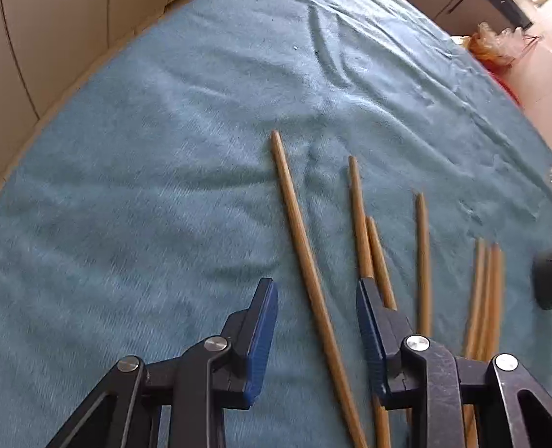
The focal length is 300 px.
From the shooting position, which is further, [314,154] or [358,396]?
[314,154]

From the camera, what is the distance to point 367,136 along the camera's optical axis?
8.04 inches

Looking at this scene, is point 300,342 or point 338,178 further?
point 338,178

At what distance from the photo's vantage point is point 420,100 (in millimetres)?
250

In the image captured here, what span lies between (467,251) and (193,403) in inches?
9.13

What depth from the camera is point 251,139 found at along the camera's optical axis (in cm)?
16.9

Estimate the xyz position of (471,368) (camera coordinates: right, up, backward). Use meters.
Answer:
(0.051, -0.041, -0.061)

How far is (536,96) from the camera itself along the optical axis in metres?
0.661

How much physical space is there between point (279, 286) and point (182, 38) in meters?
0.176

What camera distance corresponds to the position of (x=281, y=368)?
0.442ft

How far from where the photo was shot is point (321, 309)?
0.147 m

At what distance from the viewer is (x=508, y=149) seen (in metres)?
0.304

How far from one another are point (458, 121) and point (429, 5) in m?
1.178

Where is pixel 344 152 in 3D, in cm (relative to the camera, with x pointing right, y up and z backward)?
(4.5, 4.7, -19.0)

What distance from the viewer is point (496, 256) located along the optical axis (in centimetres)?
21.9

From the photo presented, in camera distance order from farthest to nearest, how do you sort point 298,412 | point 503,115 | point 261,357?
point 503,115 → point 298,412 → point 261,357

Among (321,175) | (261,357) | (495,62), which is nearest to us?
(261,357)

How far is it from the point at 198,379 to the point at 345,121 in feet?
0.616

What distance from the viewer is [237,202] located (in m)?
0.154

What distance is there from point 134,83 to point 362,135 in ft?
0.523

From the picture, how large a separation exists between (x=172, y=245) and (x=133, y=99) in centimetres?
8.9

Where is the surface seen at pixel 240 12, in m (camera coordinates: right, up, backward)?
(-0.036, 0.173, -0.201)

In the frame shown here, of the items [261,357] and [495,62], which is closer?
[261,357]
